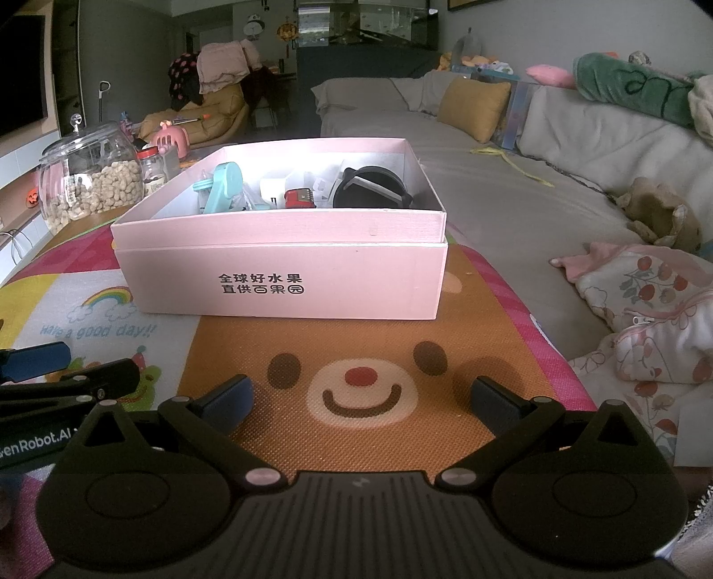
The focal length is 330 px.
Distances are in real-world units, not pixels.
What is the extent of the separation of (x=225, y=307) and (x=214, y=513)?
0.521 ft

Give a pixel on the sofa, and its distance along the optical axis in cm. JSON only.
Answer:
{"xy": [557, 147], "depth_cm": 82.5}

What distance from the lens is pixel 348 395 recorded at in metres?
0.152

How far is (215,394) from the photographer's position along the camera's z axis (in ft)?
0.313

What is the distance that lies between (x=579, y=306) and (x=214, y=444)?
1.251 feet

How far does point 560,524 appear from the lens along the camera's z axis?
38 millimetres

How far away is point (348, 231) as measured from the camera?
16.0 cm

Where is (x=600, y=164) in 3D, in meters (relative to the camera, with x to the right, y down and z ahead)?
(0.647, -0.370, 0.674)

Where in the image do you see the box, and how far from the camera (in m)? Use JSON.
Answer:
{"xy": [285, 272], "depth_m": 0.172}

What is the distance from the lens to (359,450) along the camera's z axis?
0.422 feet

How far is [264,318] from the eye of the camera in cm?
19.4

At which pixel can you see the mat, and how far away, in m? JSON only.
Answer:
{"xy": [366, 356], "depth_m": 0.171}

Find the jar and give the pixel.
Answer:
[85, 183]

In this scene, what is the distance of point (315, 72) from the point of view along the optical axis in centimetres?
174.5

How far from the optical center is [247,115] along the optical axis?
1.803m

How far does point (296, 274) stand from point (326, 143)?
0.641ft

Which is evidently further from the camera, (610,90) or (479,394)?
(610,90)

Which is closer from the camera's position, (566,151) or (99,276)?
(99,276)

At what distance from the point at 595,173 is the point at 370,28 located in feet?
6.895

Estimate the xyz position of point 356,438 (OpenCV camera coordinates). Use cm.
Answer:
(-0.2, 5.9, 13.3)

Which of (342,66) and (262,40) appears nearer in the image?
(342,66)
